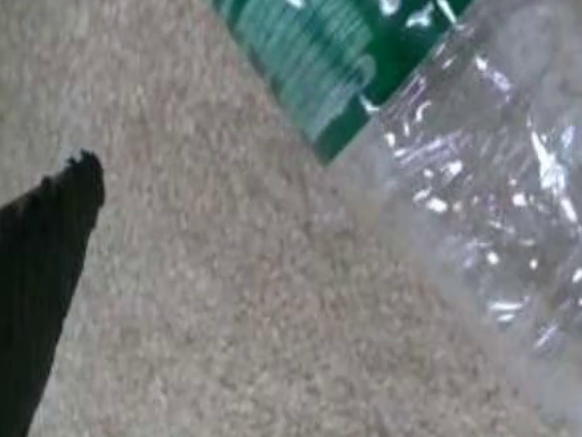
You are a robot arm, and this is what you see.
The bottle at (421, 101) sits 0.12 m from the camera.
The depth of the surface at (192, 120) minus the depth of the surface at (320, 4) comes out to 0.07 m.
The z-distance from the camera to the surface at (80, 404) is 0.21 m.
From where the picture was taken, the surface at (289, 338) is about 0.19 m away.
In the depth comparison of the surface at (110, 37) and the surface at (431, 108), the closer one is the surface at (431, 108).
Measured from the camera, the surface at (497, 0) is 0.12 m away.
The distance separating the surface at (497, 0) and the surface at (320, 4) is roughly 0.03 m.
